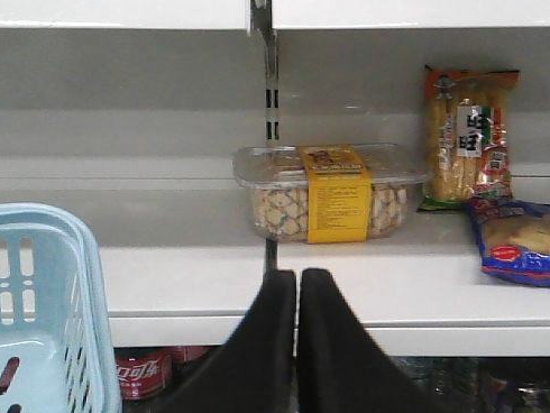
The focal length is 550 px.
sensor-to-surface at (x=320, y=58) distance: 78.1 centimeters
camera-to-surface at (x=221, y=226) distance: 74.1 centimeters
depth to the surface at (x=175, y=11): 43.4 centimeters
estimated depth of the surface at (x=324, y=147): 73.6 centimeters
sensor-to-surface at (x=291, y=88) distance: 79.9 centimeters
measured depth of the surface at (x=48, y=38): 78.3 centimeters
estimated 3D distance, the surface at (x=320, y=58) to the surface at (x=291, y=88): 5.9 centimeters
